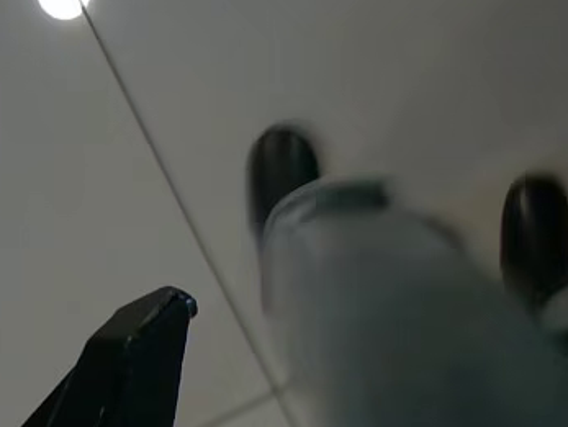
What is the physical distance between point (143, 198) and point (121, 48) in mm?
133

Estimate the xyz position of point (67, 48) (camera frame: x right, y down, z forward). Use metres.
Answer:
(-0.187, -0.144, 0.590)

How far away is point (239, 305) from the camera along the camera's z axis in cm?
61.7

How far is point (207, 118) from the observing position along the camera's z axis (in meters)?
0.603

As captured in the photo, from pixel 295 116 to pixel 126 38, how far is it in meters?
0.163

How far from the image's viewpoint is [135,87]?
1.956 feet

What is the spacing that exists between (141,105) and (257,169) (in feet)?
0.383

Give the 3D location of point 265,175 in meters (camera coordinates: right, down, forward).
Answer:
(-0.015, -0.034, 0.600)

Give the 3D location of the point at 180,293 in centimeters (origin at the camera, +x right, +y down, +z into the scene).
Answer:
(-1.8, 1.4, 11.7)

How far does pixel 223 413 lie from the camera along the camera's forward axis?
62.2cm

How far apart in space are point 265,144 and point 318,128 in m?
0.050

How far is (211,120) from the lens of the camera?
1.978ft

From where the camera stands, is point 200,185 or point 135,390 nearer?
point 135,390

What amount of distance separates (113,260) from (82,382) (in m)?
0.535

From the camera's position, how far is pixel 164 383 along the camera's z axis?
103 millimetres

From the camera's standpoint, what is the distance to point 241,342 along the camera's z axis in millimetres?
618

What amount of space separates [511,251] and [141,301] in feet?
1.813

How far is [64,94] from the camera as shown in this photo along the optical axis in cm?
59.2

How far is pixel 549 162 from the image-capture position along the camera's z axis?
63.1 cm
